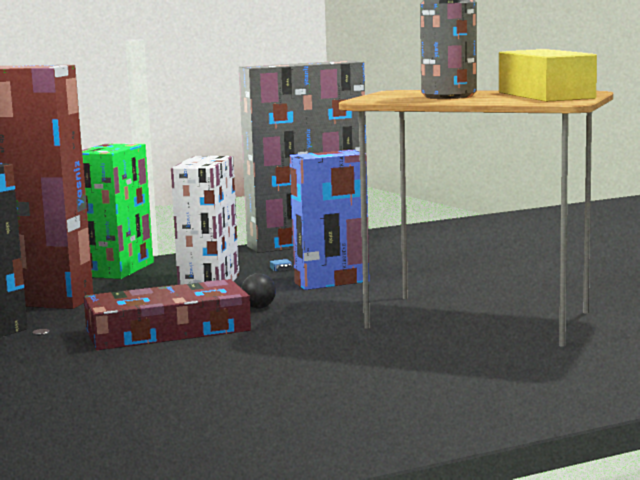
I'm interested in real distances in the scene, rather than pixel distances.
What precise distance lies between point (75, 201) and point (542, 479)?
1.552 metres

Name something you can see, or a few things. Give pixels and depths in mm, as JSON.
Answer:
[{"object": "box", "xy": [286, 128], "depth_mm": 1681}]

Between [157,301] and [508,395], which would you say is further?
[157,301]

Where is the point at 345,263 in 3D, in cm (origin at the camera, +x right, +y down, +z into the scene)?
(3.3, 3.1, 149.6)

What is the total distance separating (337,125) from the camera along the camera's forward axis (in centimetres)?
170.9

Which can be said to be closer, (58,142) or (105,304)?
(105,304)

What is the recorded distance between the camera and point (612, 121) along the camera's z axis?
4.806 metres

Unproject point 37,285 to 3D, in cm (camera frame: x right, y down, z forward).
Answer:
(-35.4, 5.7, 143.7)

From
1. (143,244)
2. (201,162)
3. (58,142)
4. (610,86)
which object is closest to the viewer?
(58,142)

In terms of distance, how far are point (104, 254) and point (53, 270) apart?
0.153 m

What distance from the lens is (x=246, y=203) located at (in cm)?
172.8

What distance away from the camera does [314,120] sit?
66.72 inches

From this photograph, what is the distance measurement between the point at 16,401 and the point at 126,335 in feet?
0.604

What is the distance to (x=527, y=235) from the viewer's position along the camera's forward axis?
175.9cm

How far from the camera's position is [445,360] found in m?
1.186

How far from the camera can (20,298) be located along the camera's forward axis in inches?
52.61

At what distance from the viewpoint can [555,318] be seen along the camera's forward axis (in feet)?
4.334

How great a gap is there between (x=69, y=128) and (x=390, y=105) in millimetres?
424
